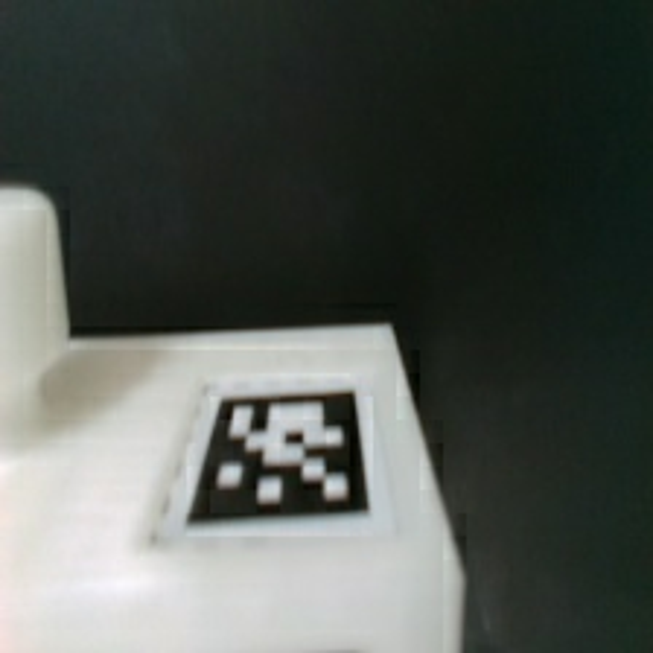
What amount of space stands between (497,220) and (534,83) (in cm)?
1.7

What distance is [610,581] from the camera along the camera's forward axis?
115 mm

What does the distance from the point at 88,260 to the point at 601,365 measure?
0.112 metres

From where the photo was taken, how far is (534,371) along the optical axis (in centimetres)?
10.5

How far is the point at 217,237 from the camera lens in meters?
0.095

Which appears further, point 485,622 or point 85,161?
point 485,622

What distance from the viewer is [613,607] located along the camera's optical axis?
116 millimetres

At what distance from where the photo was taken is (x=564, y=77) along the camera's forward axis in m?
0.096

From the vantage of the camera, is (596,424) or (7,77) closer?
(7,77)

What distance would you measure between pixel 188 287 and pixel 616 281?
0.308 feet

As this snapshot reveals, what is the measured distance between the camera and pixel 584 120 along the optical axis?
0.321 ft

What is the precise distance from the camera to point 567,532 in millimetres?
112

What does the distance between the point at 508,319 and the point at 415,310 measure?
0.021 metres

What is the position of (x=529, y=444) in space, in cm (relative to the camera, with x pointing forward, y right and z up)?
(10.7, 4.6, -1.6)

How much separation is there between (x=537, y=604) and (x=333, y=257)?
0.232 feet

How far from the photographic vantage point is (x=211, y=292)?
9.6cm

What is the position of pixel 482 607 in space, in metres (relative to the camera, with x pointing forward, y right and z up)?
(0.112, 0.037, -0.039)

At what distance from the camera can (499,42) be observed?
0.094 m

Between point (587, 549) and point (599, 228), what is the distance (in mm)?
44

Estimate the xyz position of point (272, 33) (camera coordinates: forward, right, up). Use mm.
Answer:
(90, -11, 32)

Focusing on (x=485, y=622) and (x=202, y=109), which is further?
(x=485, y=622)
